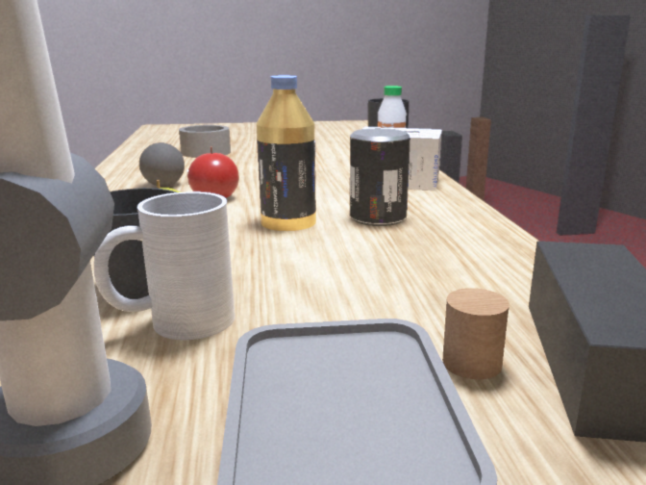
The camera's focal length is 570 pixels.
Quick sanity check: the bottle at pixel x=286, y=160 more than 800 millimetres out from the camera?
Nope
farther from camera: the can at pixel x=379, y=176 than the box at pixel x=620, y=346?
Yep
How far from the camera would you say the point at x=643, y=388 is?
311 millimetres
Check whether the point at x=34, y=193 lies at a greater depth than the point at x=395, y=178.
Nope
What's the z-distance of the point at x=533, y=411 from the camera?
353 millimetres
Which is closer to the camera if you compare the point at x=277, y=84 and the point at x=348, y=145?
The point at x=277, y=84
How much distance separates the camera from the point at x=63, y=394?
296 millimetres
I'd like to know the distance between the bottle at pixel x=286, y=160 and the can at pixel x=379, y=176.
111 millimetres
